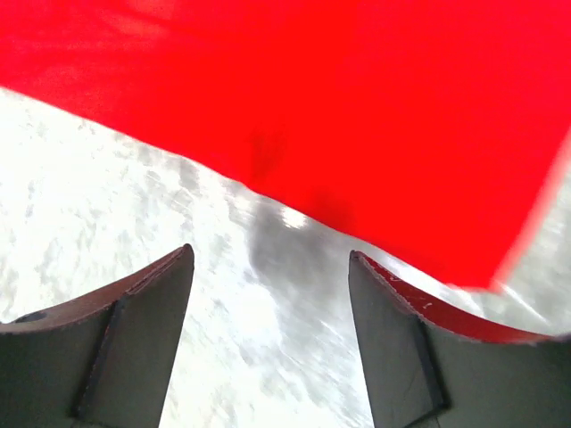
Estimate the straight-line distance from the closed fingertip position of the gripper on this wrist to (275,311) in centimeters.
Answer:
9.4

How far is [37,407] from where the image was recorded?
6.2cm

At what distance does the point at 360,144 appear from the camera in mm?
216

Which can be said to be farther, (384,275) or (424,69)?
(424,69)

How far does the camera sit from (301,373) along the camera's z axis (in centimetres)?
23.1

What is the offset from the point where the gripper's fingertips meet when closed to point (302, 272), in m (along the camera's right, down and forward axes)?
(0.018, 0.019, 0.080)

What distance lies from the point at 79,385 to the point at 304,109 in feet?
0.62

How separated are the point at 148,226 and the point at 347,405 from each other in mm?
180

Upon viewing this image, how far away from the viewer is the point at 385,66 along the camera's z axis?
21.3 centimetres

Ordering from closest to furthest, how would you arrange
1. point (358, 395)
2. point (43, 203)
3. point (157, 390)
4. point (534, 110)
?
point (157, 390) → point (534, 110) → point (358, 395) → point (43, 203)

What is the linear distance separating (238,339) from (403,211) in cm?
13.7

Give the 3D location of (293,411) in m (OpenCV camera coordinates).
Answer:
(0.007, 0.131, 0.232)

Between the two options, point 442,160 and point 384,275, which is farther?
point 442,160

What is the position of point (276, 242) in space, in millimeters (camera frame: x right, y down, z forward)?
(-5, 17, 231)

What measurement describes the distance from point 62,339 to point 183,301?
75mm

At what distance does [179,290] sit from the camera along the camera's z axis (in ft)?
0.43

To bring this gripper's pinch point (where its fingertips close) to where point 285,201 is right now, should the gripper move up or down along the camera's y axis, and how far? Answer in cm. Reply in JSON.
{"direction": "up", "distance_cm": 2.7}

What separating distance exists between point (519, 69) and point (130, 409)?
254 mm

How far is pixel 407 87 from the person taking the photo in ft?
0.70

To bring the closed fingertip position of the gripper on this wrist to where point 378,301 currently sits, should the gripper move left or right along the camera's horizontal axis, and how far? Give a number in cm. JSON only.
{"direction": "right", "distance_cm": 3.4}

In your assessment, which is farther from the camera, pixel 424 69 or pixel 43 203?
pixel 43 203

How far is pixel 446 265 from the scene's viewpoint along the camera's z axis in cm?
21.6

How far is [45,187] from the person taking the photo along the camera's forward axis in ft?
0.81

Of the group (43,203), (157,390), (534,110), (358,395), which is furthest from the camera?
(43,203)

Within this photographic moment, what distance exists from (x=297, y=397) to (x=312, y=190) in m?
0.14

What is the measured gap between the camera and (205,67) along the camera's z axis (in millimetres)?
225

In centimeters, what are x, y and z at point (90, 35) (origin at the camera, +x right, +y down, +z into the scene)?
(-13.2, -12.4, 23.6)
